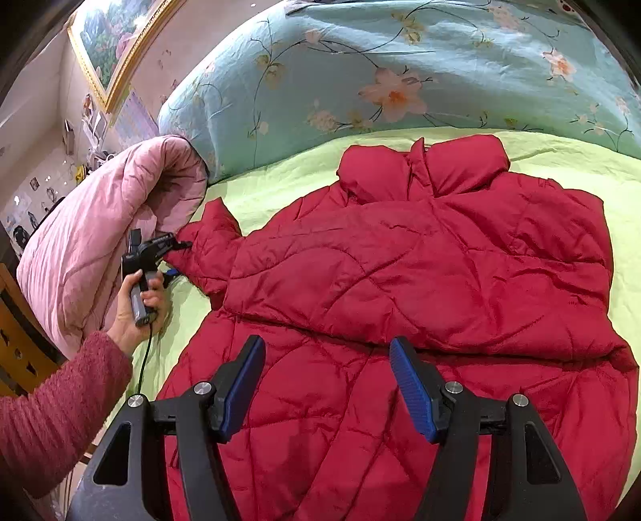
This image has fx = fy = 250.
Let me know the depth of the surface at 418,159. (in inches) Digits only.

12

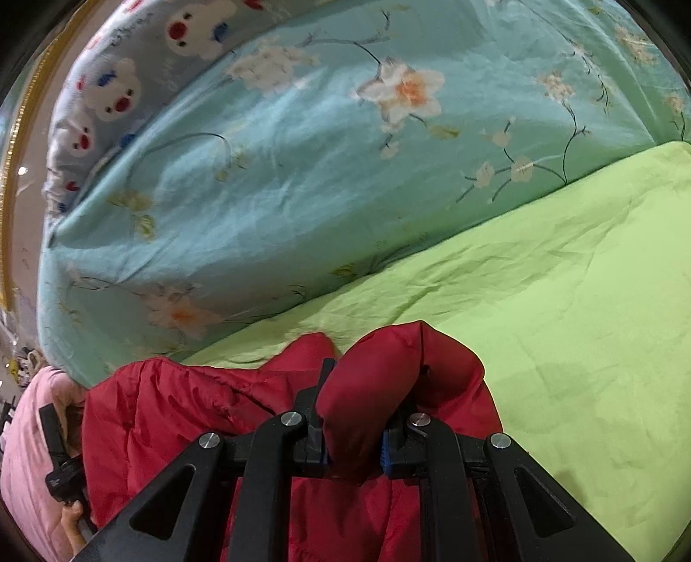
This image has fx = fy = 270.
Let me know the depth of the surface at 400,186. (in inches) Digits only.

8

